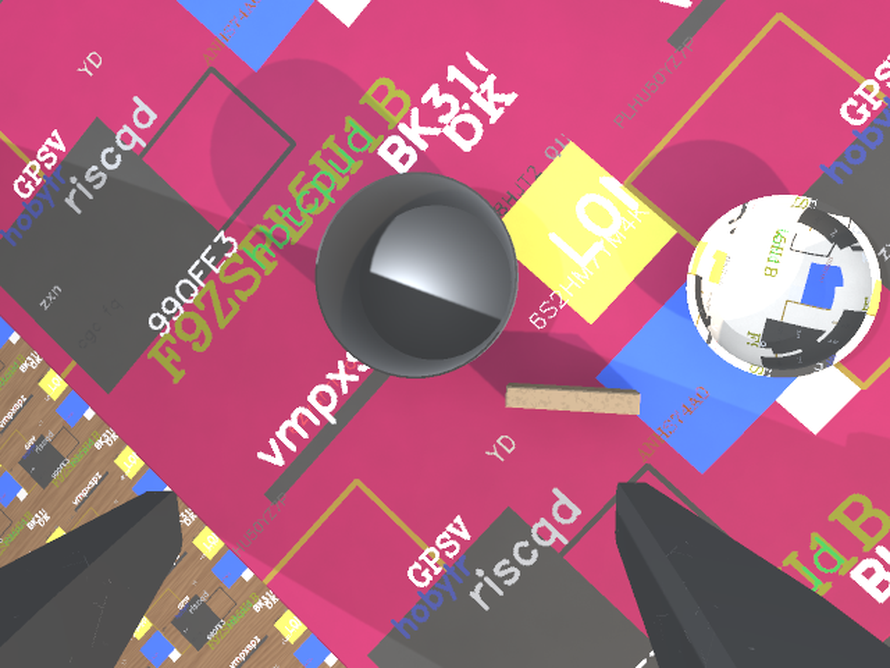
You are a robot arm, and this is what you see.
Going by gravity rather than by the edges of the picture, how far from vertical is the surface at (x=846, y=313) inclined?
~35 degrees
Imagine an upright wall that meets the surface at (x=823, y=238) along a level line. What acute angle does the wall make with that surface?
~39 degrees
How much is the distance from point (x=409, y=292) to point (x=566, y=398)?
~11 centimetres
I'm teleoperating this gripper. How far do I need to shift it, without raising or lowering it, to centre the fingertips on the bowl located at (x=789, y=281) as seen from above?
~15 centimetres
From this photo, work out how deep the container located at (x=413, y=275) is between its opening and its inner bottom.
~6 centimetres
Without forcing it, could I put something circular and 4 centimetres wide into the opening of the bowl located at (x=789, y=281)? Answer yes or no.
yes
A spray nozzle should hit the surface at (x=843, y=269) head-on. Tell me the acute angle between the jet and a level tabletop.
~39 degrees
